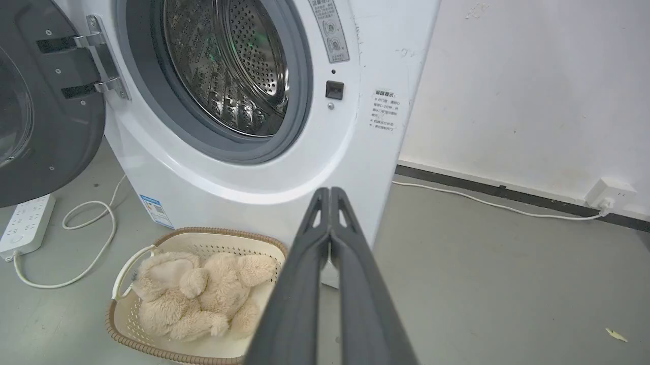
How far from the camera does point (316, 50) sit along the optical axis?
0.294 metres

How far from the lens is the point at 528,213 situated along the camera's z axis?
0.802 metres

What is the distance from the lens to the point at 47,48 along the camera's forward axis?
0.352m

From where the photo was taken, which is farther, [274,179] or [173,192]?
[173,192]

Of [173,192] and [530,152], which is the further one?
[530,152]

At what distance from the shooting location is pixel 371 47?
10.03 inches

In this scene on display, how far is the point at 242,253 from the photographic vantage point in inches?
22.37

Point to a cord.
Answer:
(482, 202)

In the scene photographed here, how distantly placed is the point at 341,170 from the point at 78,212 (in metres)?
0.906

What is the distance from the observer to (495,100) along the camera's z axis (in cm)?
69.6

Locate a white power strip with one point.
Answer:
(25,223)

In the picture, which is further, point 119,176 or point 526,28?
point 119,176

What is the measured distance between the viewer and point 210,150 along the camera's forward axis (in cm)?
46.7

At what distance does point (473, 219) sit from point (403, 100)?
2.244ft

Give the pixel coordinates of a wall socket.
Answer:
[609, 194]

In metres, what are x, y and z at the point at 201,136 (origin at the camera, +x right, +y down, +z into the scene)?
(-0.231, -0.084, 0.475)

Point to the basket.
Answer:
(153,344)

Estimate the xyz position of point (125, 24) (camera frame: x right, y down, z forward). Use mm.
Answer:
(-298, -237, 362)

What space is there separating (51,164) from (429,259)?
86.5 centimetres

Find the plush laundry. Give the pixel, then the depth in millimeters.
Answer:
(193, 297), 451 millimeters

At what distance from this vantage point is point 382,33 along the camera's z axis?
0.245 meters

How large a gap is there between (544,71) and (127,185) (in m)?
1.325
